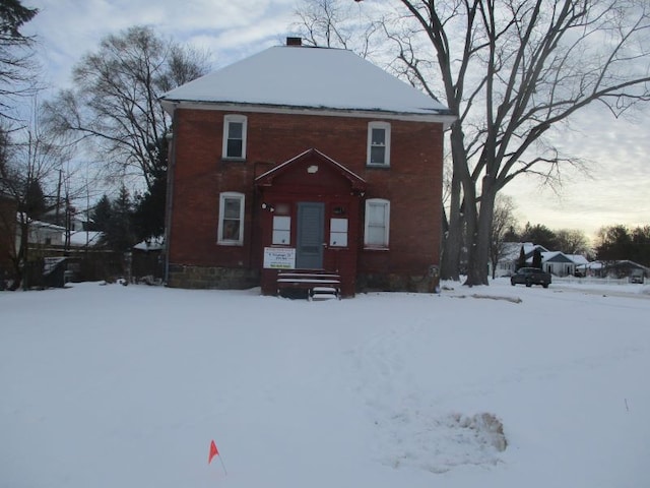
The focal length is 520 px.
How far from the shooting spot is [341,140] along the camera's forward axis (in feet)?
59.2

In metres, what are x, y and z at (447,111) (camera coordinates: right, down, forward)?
(4.25, -4.61, 17.91)

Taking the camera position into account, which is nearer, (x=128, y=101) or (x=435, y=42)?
(x=435, y=42)

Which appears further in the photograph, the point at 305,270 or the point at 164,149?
the point at 164,149

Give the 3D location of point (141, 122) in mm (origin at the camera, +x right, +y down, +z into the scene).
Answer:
(-13957, -9240, 39219)

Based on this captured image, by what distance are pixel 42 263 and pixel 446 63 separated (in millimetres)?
20963

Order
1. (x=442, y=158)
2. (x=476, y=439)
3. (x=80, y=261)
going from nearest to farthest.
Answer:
1. (x=476, y=439)
2. (x=442, y=158)
3. (x=80, y=261)

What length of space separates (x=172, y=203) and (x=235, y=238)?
8.07 ft

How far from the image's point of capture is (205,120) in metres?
17.7

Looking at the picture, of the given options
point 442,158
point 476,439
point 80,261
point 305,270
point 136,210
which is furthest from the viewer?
point 136,210

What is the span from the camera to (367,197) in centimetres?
1795

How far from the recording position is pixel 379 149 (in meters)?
18.2

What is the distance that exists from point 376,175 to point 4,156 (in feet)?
40.9

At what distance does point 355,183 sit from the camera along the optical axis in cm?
1562

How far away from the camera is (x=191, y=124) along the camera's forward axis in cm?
1764

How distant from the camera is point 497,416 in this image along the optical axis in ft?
18.5

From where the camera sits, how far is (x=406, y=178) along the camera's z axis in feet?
59.4

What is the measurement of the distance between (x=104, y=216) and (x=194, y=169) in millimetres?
52224

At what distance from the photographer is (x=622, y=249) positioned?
241 ft

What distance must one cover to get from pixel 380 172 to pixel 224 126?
18.4 ft

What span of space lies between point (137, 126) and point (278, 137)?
80.3ft

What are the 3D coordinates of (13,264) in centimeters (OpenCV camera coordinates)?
(-1176, 79, 1945)

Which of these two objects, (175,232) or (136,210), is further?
(136,210)
